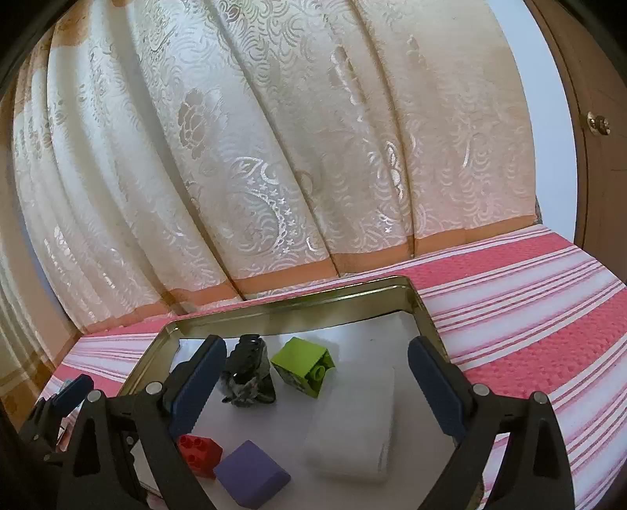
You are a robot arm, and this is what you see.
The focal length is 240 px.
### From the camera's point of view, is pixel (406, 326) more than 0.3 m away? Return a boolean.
false

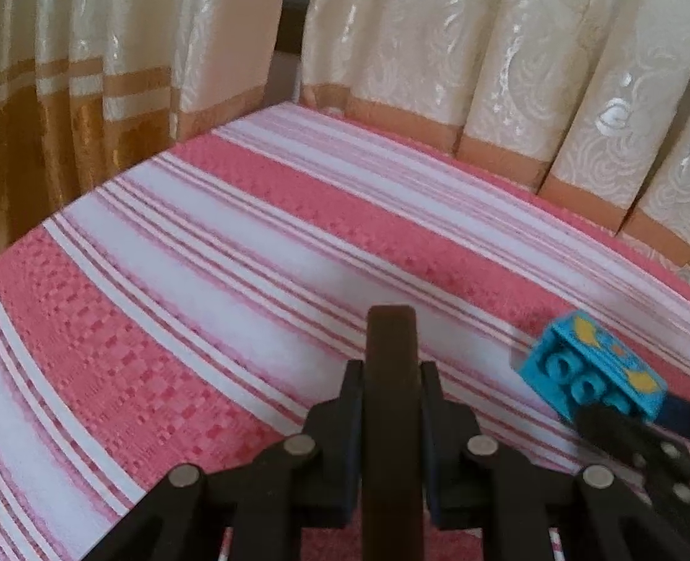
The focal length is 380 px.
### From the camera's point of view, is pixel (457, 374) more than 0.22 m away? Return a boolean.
false

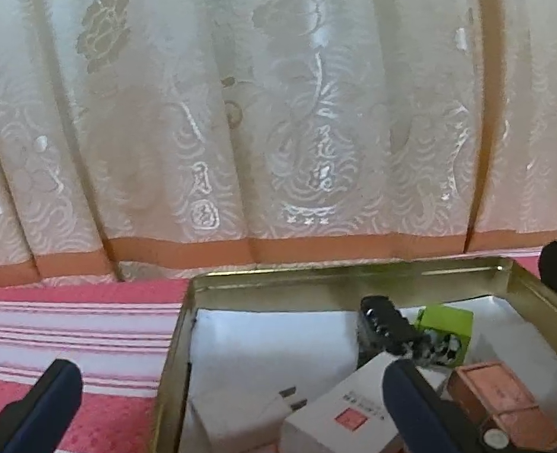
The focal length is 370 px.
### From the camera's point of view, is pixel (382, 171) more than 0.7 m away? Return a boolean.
false

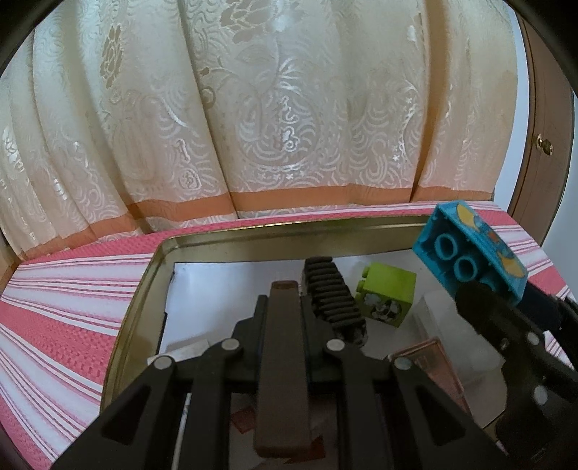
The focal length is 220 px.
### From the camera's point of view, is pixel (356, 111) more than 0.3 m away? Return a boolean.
false

